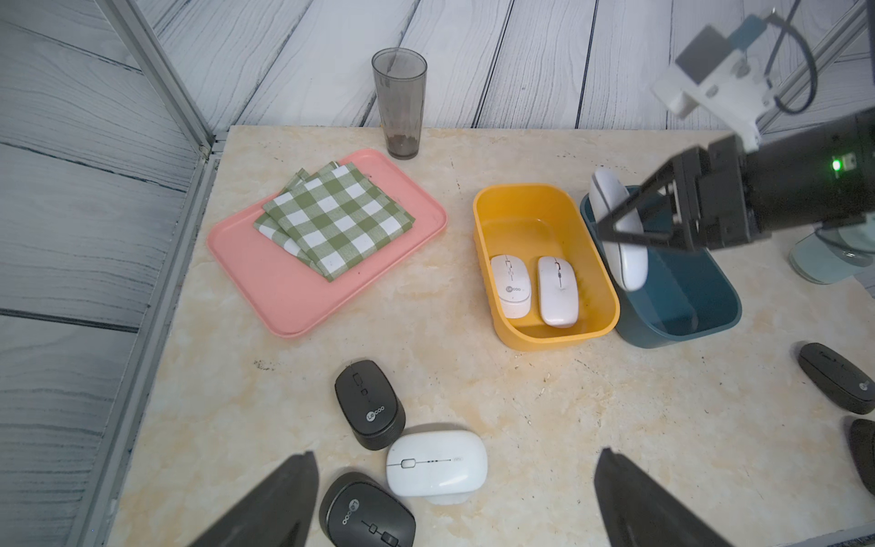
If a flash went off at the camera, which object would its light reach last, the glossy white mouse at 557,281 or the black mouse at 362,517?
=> The glossy white mouse
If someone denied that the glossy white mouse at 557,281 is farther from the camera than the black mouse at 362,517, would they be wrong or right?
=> Wrong
